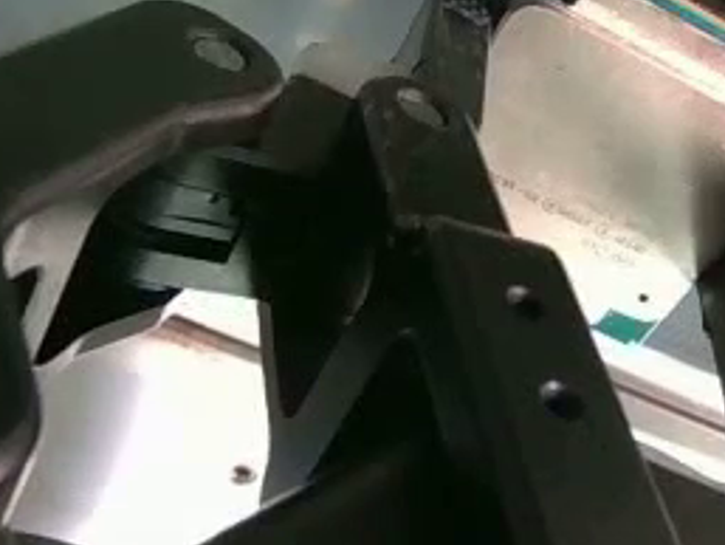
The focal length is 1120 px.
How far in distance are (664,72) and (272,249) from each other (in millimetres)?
60

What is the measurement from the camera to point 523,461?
0.240 ft

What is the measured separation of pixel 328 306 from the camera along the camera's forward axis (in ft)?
0.367

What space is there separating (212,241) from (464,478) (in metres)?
0.048

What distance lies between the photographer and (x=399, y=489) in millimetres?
79

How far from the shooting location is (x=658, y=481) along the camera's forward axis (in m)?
0.086

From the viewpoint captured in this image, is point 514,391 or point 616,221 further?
point 616,221

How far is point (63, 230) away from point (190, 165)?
0.019 m

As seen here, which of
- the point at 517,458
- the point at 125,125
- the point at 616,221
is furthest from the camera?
the point at 616,221

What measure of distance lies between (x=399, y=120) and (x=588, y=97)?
0.041m

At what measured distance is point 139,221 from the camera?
11.3cm

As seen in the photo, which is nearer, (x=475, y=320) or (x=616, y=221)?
(x=475, y=320)

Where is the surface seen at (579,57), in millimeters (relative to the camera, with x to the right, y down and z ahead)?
(28, -28, 143)

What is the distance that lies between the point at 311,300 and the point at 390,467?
0.037 meters

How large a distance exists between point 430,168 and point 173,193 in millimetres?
25

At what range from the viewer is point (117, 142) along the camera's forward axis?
9.3 centimetres

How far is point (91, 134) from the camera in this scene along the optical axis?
0.092m

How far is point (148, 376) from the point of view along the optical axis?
1.438 ft

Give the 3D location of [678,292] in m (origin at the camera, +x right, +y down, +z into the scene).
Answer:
(0.043, 0.003, 0.150)

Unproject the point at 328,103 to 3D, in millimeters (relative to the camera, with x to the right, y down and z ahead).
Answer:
(-3, -18, 119)

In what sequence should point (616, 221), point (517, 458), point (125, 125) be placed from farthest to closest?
point (616, 221) > point (125, 125) > point (517, 458)

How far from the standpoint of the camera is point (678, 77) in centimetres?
14.3
